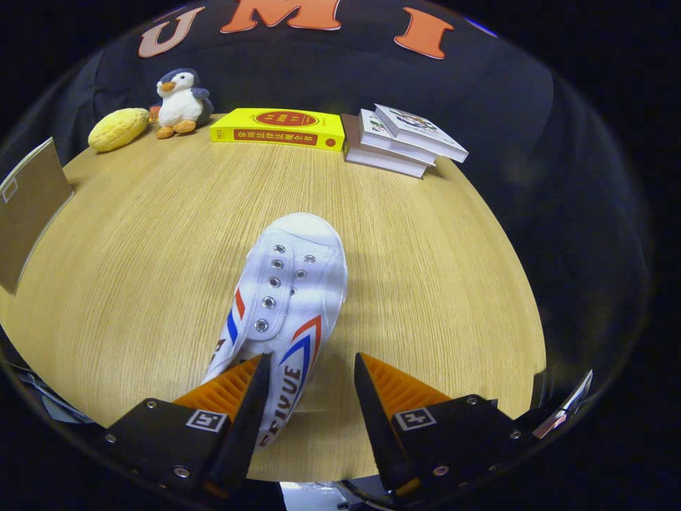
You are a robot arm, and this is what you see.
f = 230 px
Subtracting the depth of the spot at pixel x=456, y=265 from that of the spot at pixel x=154, y=123 gives 12 cm.
The image puts the spot at pixel x=373, y=153 at a depth of 39 cm.
The depth of the spot at pixel x=467, y=273 is 29 cm.
